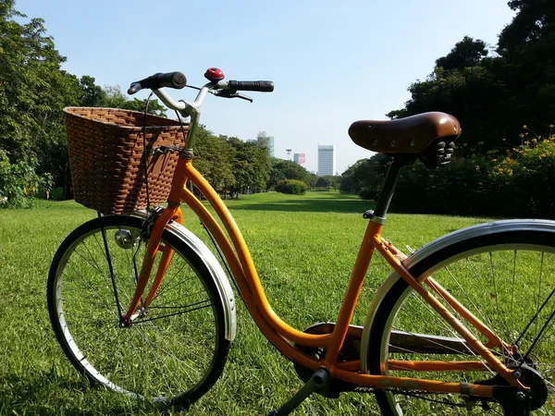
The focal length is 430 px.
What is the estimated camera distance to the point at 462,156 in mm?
22234

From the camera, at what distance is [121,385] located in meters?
2.10

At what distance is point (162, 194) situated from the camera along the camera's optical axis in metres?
1.92

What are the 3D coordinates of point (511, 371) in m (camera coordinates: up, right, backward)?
(-0.52, 0.75, -1.37)

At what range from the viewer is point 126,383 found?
2098mm

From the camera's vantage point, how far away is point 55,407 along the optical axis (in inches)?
75.0

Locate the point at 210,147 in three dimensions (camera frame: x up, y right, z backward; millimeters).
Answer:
(4369, -4836, -31094)

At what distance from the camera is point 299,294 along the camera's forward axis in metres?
3.52

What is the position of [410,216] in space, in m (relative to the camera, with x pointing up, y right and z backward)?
(-0.25, 3.78, -12.27)

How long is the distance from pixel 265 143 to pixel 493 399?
68.3 m

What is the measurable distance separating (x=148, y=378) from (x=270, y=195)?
4464 cm

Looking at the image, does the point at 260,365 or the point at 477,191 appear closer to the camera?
the point at 260,365

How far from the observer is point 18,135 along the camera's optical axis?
19172mm

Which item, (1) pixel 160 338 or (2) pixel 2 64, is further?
(2) pixel 2 64

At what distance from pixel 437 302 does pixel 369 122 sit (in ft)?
2.13

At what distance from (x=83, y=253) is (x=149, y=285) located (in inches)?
16.1

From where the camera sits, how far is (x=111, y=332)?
248cm

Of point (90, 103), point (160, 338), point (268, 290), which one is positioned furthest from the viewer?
point (90, 103)

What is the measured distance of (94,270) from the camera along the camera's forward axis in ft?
11.9

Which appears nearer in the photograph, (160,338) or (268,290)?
(160,338)

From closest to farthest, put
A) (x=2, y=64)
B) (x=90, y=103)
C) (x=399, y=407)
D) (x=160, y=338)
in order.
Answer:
(x=399, y=407), (x=160, y=338), (x=2, y=64), (x=90, y=103)

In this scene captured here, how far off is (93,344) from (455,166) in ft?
50.8

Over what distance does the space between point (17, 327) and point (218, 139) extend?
32849 mm
